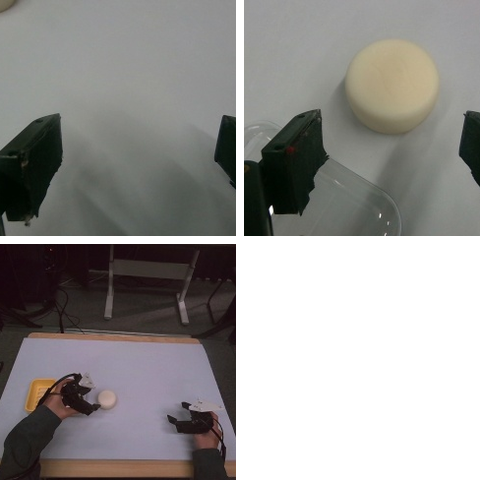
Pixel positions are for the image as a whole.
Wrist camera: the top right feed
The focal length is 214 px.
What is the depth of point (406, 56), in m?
0.145
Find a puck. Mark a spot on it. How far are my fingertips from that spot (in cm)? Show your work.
Where the fingertips would meet: pixel (391, 132), depth ≈ 11.4 cm
Puck: pixel (391, 84), depth ≈ 13.8 cm
Forward = object depth − fingertip depth = 13.8 − 11.4 = 2.4 cm
Right of the fingertips ≈ 0.3 cm
Down from the fingertips ≈ -2.9 cm
Straight-line distance = √(forward² + right² + down²) = √(2.4² + 0.3² + (-2.9)²) = 3.8 cm
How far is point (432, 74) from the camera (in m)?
0.141
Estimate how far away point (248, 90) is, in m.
0.185
